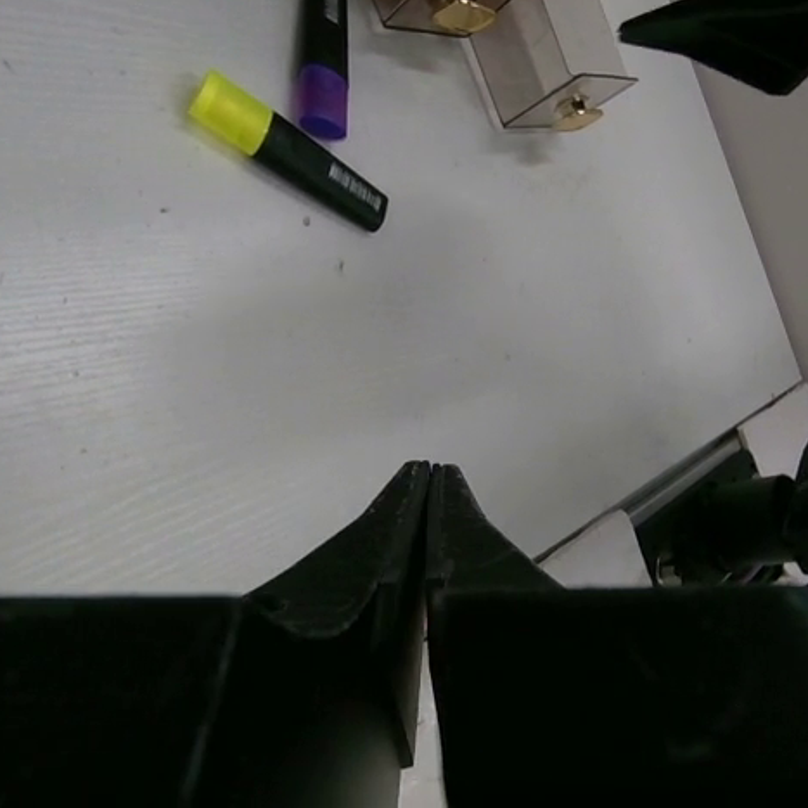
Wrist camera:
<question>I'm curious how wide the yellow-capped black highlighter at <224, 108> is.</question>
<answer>23 millimetres.</answer>
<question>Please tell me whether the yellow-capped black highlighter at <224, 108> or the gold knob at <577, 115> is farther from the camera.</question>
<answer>The gold knob.</answer>
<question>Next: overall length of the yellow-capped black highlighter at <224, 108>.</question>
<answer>103 millimetres.</answer>
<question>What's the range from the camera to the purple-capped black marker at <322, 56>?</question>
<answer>344 millimetres.</answer>
